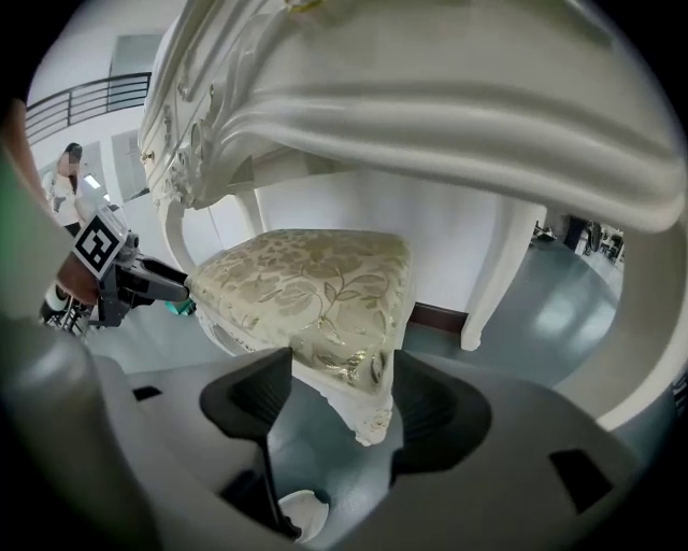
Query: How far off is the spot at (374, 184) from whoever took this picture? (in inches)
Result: Looks like 16.8 inches.
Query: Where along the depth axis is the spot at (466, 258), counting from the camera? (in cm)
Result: The depth is 39.2 centimetres.
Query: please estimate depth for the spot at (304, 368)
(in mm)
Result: The camera is 95 millimetres from the spot at (304, 368).
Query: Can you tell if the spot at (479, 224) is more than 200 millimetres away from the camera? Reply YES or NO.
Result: YES.
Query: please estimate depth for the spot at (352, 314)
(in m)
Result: 0.104 metres.
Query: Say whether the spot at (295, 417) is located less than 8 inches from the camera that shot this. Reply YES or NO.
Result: NO.
